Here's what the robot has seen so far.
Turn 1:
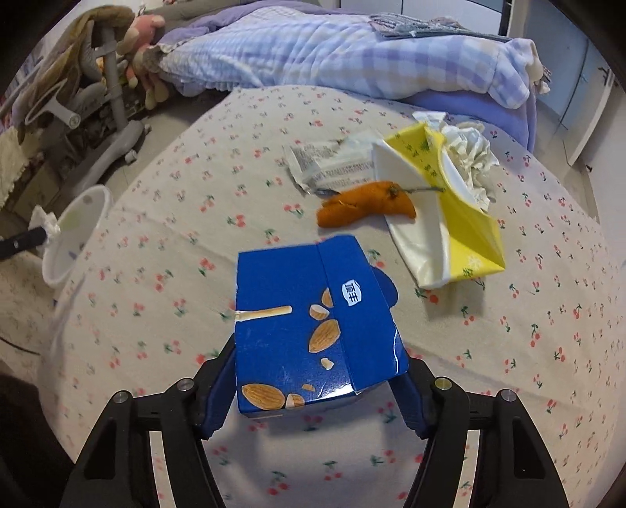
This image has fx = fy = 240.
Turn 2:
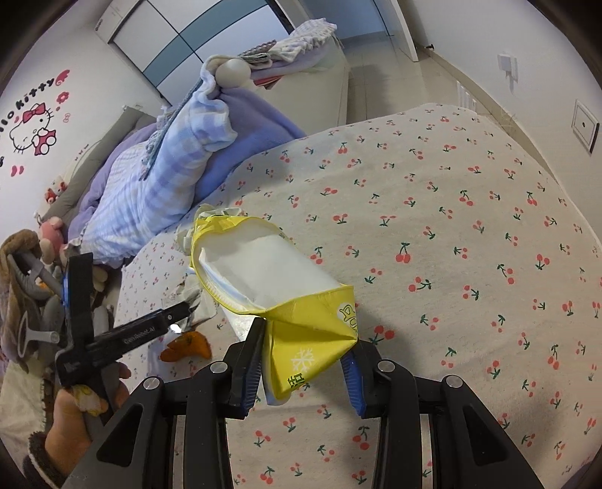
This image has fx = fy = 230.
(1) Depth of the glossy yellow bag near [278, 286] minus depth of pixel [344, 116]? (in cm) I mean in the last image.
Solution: My estimate is -69.9 cm.
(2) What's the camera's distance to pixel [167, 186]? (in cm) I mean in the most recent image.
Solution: About 28.8 cm from the camera.
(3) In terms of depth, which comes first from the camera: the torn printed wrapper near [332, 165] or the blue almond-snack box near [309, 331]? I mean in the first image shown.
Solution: The blue almond-snack box is the nearer one.
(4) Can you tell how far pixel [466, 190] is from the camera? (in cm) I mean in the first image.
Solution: Looks like 11.0 cm.
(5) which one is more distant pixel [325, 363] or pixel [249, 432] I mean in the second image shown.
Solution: Pixel [249, 432] is more distant.
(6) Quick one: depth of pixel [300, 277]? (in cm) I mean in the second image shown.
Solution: Pixel [300, 277] sits about 11.8 cm away.
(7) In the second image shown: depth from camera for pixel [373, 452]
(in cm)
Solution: About 11.3 cm from the camera.
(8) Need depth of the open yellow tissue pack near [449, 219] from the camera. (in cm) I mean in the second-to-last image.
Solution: About 12.7 cm.
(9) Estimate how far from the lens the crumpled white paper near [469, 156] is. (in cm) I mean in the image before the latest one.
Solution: It's about 16.5 cm away.
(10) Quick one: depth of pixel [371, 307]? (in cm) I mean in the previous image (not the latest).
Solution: 9.5 cm from the camera.
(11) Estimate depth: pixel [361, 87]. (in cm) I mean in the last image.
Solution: Roughly 105.2 cm.
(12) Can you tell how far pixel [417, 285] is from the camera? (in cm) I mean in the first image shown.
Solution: 15.1 cm or so.
